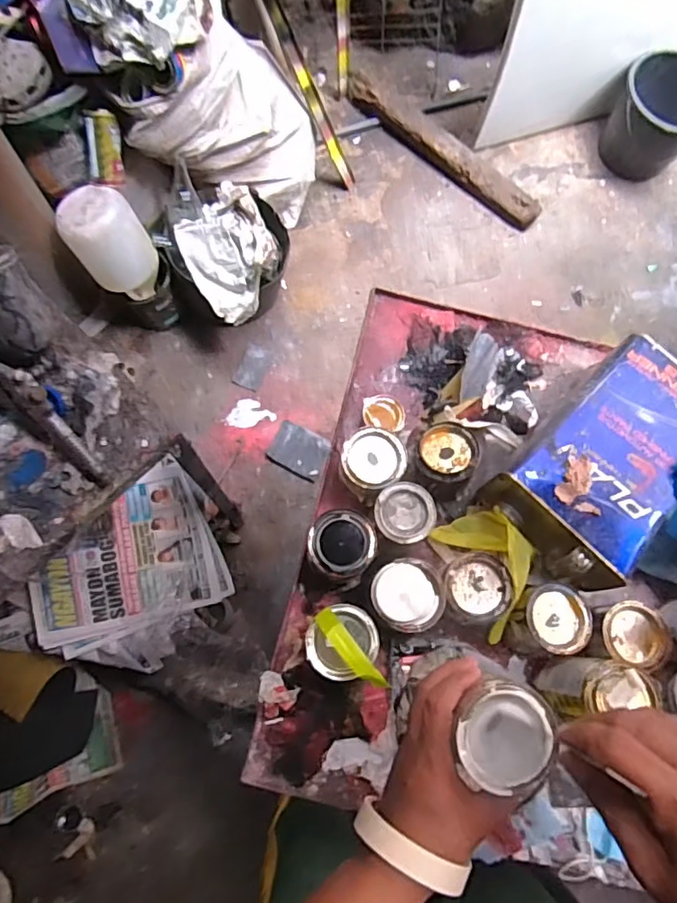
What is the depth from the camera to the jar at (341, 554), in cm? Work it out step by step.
Opposite edges: (341, 510), (341, 589)
True span across the view: about 8.6 cm
Apparent span = 589 - 510 = 79 px
Focal length: about 570 px
Distance = focal length * true span / apparent span = 570 * 8.6 / 79 = 62.1 cm
